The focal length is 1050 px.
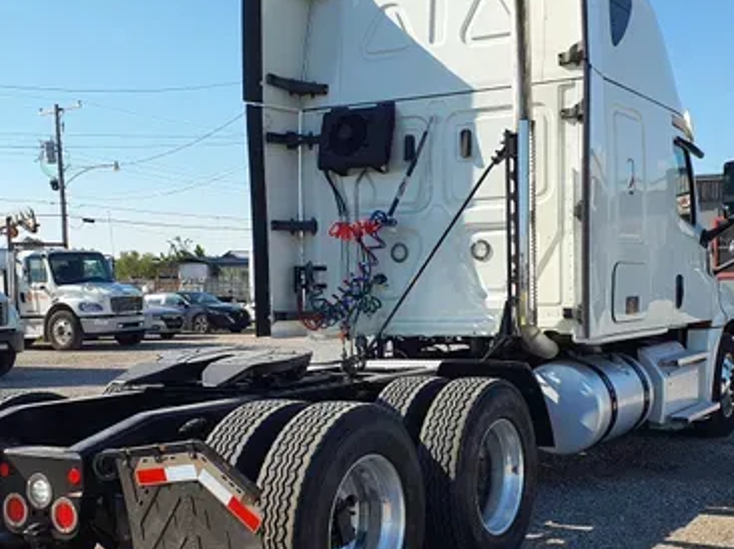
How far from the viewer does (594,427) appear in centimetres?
687

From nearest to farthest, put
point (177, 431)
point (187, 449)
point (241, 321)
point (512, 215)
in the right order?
point (187, 449), point (177, 431), point (512, 215), point (241, 321)

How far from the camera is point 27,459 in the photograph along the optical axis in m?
4.21

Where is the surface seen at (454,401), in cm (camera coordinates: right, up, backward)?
(46, -67, -544)

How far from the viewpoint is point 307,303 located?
7531 mm

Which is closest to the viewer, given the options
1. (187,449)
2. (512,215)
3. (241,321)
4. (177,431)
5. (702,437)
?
(187,449)

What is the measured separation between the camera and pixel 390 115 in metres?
7.35

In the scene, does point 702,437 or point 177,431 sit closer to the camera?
point 177,431

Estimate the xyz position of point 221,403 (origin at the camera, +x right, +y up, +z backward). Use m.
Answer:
(-0.66, -0.59, -4.77)

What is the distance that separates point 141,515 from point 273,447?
1.82 feet

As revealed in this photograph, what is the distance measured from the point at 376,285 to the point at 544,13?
2.15 metres

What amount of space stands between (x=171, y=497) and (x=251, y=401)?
1.15 metres

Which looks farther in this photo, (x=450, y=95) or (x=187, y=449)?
(x=450, y=95)

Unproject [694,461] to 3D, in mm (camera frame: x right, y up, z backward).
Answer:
(2814, -1605, -8805)

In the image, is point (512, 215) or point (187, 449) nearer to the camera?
point (187, 449)

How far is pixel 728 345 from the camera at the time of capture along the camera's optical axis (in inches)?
400

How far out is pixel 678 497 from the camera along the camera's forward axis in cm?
725

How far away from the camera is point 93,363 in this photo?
21.1m

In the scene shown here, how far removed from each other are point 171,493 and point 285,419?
70 centimetres

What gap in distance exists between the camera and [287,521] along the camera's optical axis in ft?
12.1

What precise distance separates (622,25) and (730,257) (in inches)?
136

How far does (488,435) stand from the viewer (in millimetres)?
5646

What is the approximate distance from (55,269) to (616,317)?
20.7 meters
